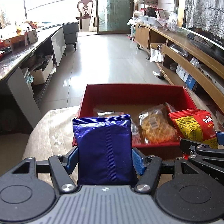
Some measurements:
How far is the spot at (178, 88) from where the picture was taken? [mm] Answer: 316 mm
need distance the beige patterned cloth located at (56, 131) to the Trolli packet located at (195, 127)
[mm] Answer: 291 mm
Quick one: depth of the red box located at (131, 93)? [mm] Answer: 330 mm
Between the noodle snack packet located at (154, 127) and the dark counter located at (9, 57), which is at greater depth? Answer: the dark counter
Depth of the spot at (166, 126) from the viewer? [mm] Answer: 267 mm
